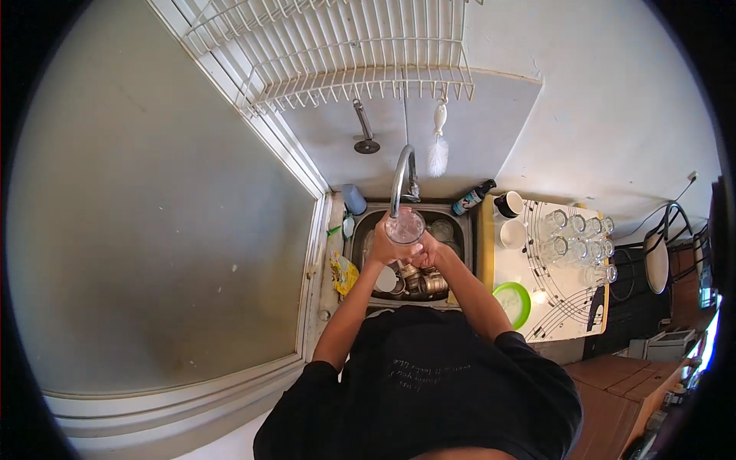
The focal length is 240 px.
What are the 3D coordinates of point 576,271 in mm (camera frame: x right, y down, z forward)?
(776, 133, 614)

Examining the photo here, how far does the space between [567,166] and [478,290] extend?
0.639m

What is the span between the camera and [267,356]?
53.7 cm

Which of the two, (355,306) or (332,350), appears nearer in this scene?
(332,350)

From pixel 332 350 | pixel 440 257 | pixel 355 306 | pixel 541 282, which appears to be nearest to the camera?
pixel 332 350

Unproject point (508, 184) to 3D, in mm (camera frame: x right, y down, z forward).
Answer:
(487, -178, 703)

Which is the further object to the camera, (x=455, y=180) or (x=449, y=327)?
(x=455, y=180)

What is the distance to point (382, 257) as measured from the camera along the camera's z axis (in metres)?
0.526

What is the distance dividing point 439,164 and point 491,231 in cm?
34.1

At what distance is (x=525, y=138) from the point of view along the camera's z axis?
49.5 cm

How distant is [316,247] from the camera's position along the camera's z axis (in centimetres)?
81.6

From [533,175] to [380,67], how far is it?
63.2 centimetres

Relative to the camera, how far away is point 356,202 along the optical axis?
84.6 cm

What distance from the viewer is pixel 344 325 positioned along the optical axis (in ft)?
1.516

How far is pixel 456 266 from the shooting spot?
0.524m

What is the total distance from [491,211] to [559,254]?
0.928 feet

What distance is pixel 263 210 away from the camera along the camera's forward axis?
574 mm

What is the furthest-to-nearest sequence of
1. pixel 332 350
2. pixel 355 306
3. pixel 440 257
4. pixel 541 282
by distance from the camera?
pixel 541 282, pixel 440 257, pixel 355 306, pixel 332 350

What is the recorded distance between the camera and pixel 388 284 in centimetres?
83.3

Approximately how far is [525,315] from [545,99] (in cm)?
60.2

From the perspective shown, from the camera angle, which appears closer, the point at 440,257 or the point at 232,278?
the point at 232,278

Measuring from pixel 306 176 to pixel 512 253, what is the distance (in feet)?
2.364

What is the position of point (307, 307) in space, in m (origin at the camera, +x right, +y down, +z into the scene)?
(-0.207, 0.244, 0.766)
